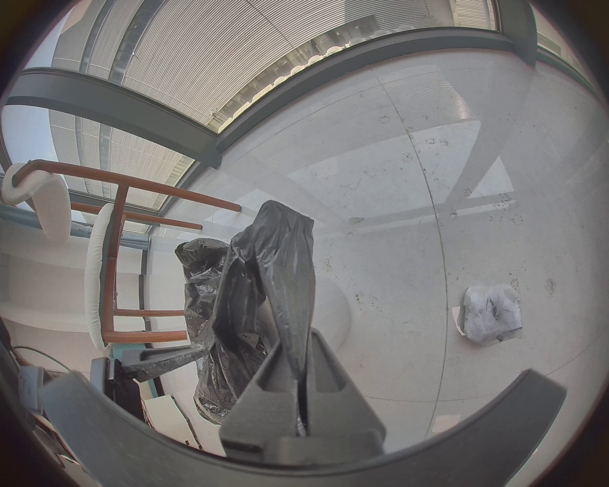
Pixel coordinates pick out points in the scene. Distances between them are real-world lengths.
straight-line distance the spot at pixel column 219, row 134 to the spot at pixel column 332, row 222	0.777m
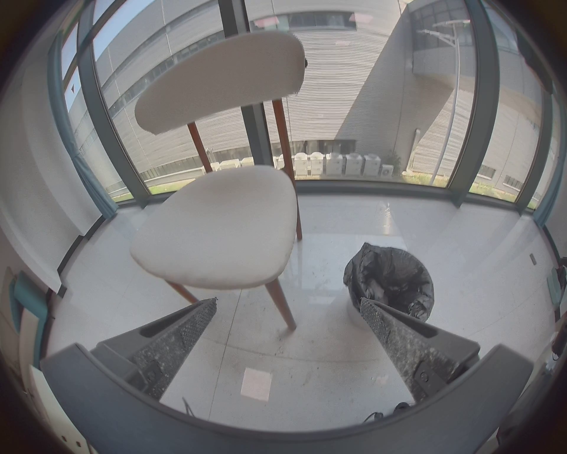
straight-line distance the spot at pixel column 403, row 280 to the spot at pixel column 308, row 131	0.863m
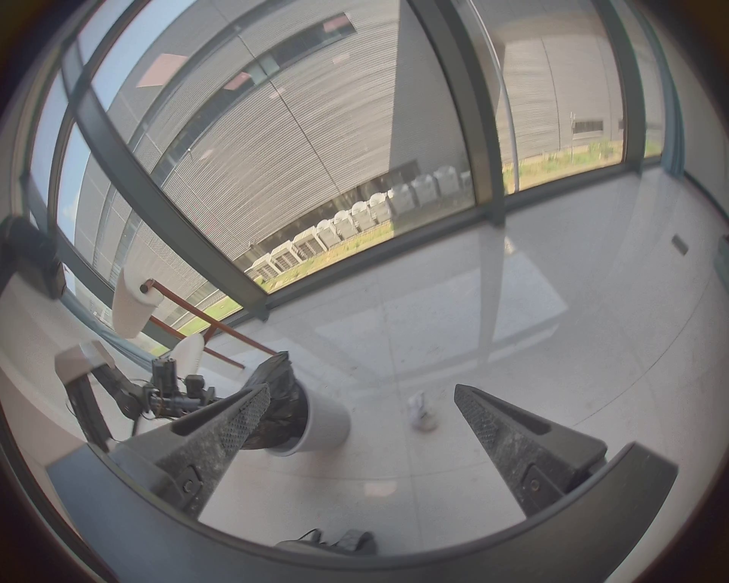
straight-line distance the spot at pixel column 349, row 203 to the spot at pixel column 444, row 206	0.467m
